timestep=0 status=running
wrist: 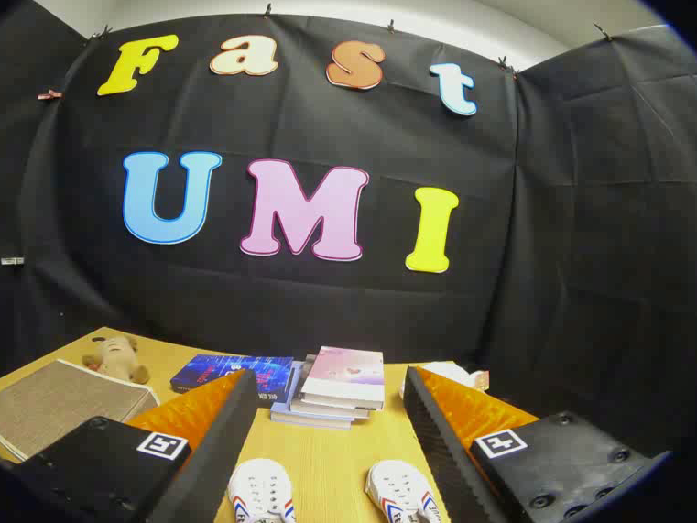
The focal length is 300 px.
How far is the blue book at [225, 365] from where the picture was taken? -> 64.1 centimeters.
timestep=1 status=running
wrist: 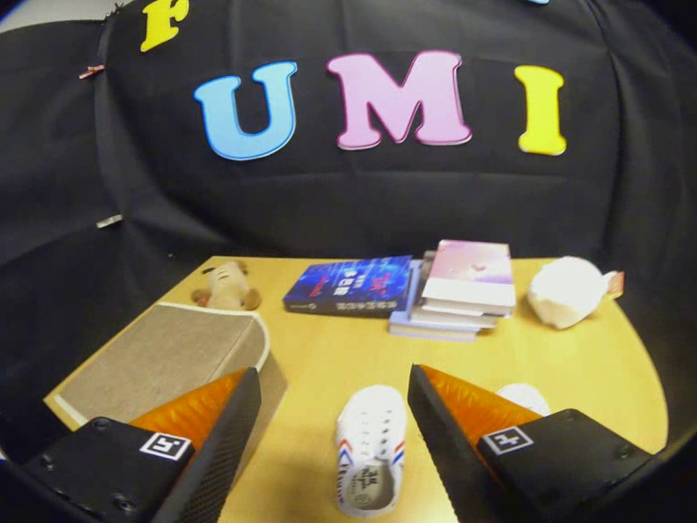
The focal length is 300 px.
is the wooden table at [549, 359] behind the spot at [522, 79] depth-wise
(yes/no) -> No.
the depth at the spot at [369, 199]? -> 84.3 centimeters.
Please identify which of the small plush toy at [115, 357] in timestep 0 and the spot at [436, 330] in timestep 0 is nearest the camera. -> The small plush toy at [115, 357] in timestep 0.
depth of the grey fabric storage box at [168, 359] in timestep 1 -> 29.9 centimeters.
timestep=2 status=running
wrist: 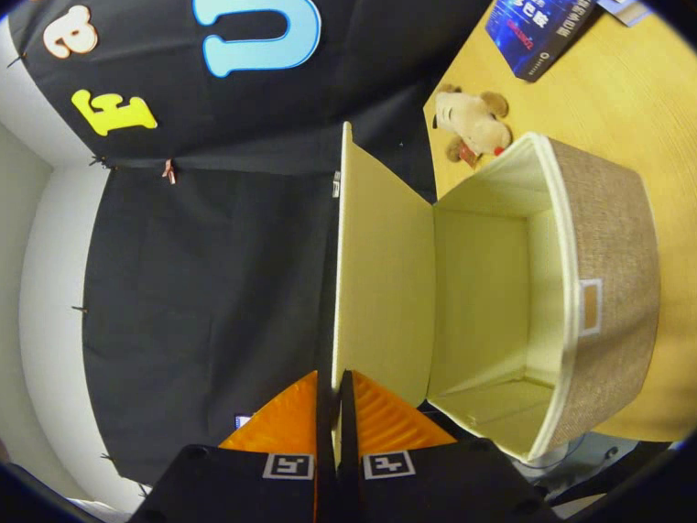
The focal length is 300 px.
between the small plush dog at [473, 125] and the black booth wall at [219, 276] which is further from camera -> The black booth wall.
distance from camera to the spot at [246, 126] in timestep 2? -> 91.5 centimeters.
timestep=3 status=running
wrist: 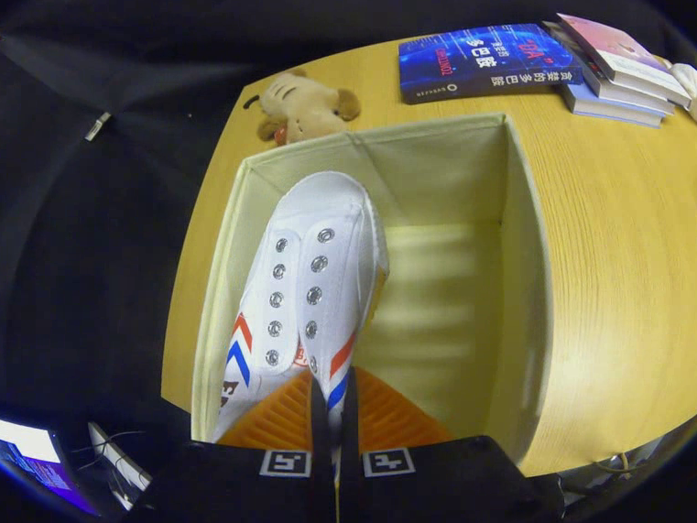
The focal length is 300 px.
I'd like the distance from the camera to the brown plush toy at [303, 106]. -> 39.0 centimeters.
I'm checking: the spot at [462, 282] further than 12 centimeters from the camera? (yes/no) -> Yes.
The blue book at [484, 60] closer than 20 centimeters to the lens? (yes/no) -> No.
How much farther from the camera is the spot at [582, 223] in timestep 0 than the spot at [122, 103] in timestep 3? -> 20.3 centimeters.
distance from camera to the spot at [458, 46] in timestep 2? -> 53.0 centimeters.
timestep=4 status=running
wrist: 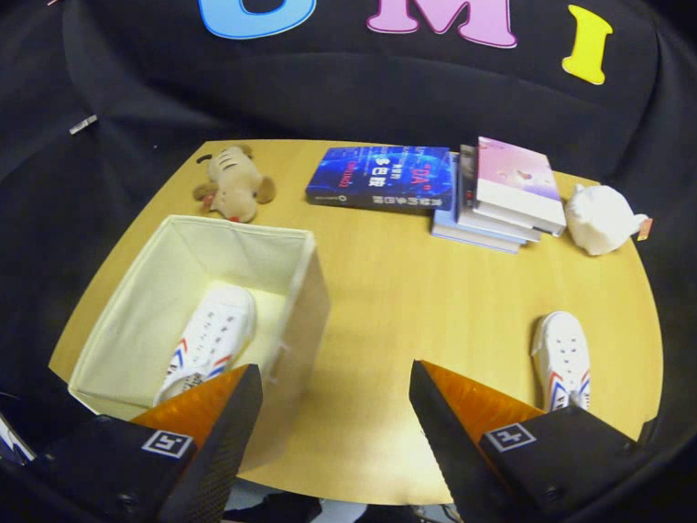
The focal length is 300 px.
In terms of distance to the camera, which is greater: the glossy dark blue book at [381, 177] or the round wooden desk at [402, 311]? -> The glossy dark blue book.
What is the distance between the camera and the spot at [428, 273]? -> 46.2 centimeters.
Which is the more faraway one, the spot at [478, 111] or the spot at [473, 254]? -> The spot at [478, 111].
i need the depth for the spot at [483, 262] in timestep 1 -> 60.0 centimeters.
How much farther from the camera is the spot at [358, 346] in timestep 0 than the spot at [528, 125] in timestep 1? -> 29.8 centimeters.
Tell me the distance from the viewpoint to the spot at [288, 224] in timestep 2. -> 106.7 centimeters.
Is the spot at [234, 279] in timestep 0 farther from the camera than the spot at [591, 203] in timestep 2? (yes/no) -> Yes.
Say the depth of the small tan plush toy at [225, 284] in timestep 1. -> 68.2 centimeters.
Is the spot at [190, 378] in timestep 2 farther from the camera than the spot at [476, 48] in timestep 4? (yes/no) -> Yes.
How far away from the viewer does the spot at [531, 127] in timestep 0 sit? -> 93.7 centimeters.
